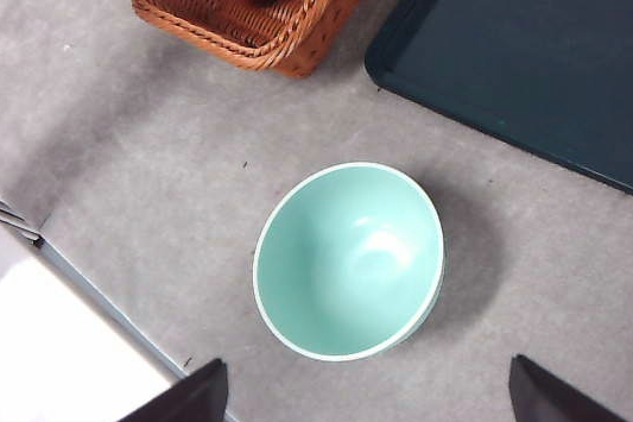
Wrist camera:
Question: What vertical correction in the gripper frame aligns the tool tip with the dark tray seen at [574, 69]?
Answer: 5.2 cm up.

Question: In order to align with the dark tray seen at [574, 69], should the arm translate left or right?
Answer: Right.

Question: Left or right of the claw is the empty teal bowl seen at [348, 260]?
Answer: Left.

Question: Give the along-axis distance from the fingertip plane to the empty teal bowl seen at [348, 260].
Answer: 23.6 cm.

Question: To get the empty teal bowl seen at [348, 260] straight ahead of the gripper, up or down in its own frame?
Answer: Down.

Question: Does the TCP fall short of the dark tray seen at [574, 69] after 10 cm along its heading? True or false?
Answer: True.

